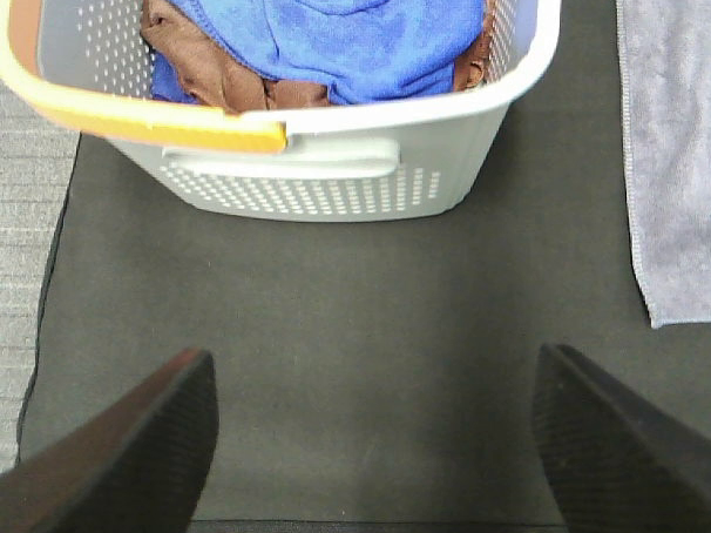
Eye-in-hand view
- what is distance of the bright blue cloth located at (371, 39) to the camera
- It's roughly 408 millimetres from the lens.
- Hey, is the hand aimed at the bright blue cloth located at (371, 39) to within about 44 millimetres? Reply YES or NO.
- NO.
